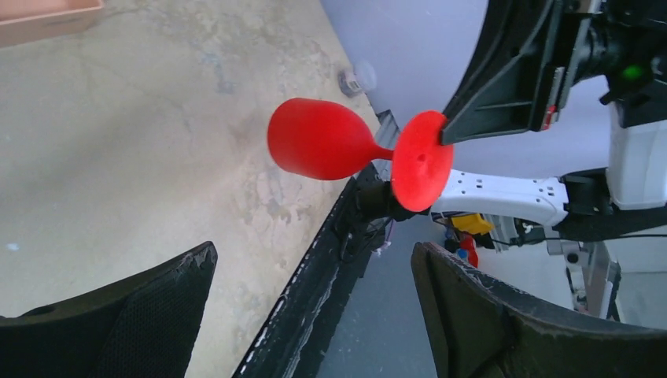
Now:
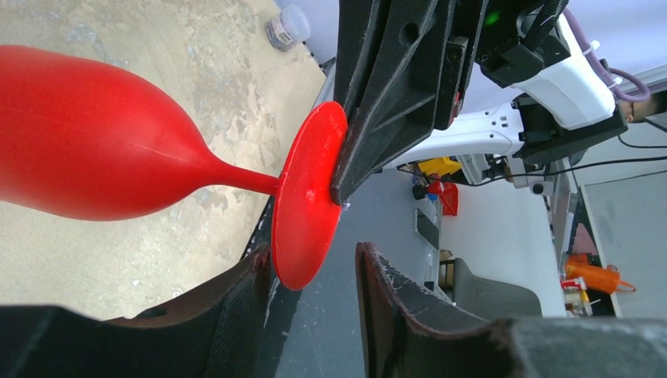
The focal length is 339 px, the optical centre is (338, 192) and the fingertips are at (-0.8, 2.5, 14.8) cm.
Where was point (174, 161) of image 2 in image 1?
[351, 142]
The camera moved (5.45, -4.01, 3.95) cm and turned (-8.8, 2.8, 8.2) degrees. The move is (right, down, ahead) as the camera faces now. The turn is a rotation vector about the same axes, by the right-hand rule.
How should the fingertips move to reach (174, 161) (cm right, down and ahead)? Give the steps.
Match in image 1: (351, 142)
Lens distortion: small
Without the rotation = (351, 142) rotated by (8.8, -2.8, -8.2) degrees = (323, 87)
Shift in x = 323 - 174 = 149 px
Pixels from centre = 323 - 338 = -15 px
Depth = (focal length * move right - pixels from centre * move ahead) / shift = (339 * 5.45 - (-15) * 3.95) / 149 = (1847.55 - (-59.25)) / 149 = 1906.8 / 149 = 12.8 cm
Right of the camera = (x - centre x) * depth / focal length = (174 - 338) * 12.8 / 339 = -6.2 cm
Down from the camera = (y - centre y) * depth / focal length = (161 - 192) * 12.8 / 339 = -1.2 cm
Offset = (right, down, depth) - fingertips = (-6.2, -1.2, 12.8) - (-0.8, 2.5, 14.8) = (-5.4, -3.7, -2.0) cm
Between the fingers? no
